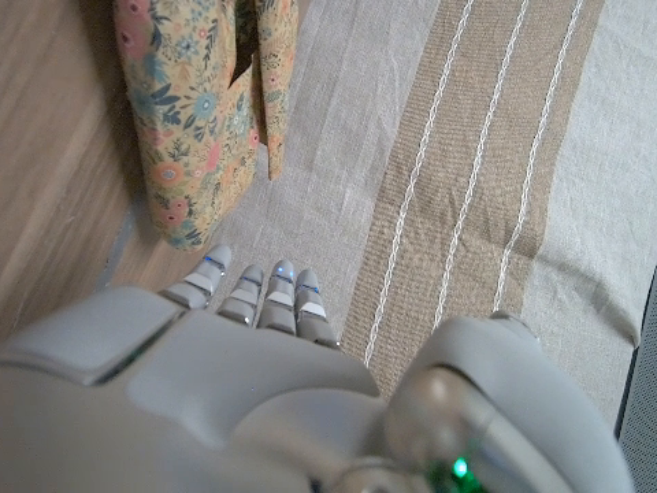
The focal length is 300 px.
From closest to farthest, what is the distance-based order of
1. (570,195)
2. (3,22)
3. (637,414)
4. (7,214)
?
(3,22), (7,214), (570,195), (637,414)

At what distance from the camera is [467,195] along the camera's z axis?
0.56 meters

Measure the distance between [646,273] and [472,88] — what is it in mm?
486

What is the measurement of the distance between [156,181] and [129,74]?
0.220 feet

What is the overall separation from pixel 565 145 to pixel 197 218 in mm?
695

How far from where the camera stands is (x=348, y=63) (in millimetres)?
563

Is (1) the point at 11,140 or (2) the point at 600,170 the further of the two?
(2) the point at 600,170

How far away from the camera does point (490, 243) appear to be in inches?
22.37

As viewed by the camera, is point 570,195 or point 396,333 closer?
point 396,333

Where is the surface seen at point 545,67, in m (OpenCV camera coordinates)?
(0.435, -0.331, 0.626)

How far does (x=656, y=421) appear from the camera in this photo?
1087 mm

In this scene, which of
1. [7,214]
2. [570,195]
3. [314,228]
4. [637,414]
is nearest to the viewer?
[7,214]

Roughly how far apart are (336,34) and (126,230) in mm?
507

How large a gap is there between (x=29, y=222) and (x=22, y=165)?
0.093 ft

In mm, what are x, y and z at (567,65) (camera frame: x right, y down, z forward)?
(486, -340, 635)

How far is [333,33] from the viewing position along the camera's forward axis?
568mm

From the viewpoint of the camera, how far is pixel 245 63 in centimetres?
24.0

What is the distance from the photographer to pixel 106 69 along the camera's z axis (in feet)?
0.54

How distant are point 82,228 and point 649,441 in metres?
1.70

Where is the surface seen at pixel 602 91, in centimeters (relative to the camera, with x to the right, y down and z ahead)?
(56.2, -29.3, 63.8)

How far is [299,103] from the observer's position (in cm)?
54.5

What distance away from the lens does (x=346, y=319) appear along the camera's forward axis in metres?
0.51

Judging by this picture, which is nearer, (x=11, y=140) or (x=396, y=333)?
(x=11, y=140)
